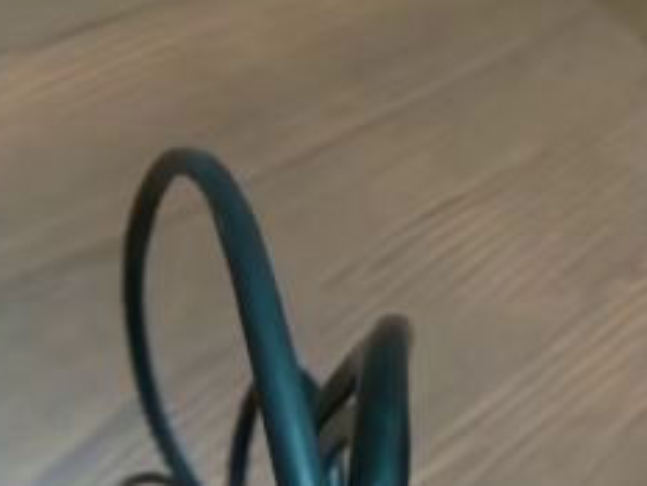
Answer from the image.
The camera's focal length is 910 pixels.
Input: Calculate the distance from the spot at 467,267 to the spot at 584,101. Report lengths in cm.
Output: 24.2 centimetres
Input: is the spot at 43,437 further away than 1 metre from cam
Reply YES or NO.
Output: NO
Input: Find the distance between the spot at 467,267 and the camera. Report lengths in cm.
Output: 59.7 centimetres
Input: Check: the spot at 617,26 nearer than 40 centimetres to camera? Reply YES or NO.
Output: NO
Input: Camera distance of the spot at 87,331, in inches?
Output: 19.5 inches
